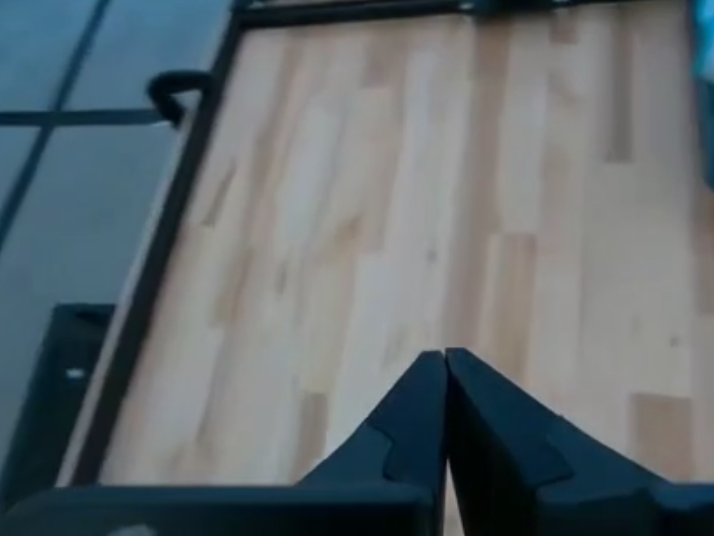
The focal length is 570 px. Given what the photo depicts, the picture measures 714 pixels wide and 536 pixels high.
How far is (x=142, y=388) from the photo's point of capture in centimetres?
60.0

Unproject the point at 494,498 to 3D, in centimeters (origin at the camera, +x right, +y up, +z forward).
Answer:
(1.8, -3.0, 7.3)

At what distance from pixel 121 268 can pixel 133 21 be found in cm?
112.0

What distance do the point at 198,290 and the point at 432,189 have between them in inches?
10.91

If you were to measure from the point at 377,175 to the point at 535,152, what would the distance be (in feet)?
0.553

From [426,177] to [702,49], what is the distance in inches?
10.90

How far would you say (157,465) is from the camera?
0.559m

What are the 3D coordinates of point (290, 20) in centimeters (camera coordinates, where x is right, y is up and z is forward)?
(-8.7, 32.8, 75.6)

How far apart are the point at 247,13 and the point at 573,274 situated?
555 mm

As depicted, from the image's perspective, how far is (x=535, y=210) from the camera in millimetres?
553

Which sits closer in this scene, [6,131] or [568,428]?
[568,428]

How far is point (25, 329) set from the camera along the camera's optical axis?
5.899 ft

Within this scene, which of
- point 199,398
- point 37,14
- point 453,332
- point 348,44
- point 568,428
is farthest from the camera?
point 37,14

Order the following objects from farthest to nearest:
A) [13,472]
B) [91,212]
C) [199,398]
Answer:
[91,212] → [13,472] → [199,398]

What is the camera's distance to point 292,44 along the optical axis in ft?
2.450

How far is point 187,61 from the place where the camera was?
2.109m

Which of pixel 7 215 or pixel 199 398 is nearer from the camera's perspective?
pixel 199 398

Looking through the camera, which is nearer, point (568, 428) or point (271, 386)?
point (568, 428)

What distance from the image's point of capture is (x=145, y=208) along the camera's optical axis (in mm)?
1858

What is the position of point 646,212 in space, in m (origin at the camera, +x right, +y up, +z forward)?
(0.274, 0.053, 0.519)

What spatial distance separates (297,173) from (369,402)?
28.0cm

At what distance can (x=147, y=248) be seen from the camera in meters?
0.645

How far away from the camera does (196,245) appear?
25.85 inches
